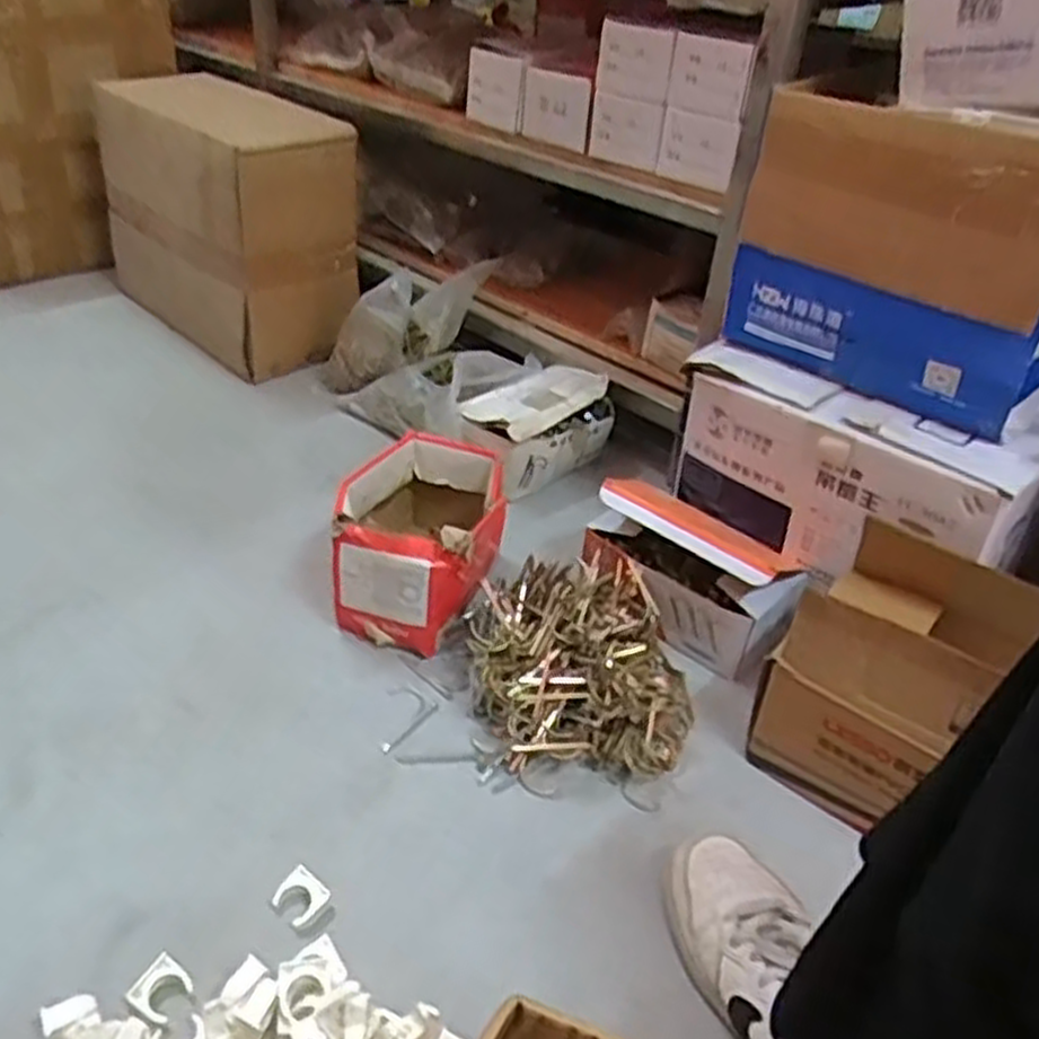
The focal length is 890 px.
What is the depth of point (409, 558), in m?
0.830
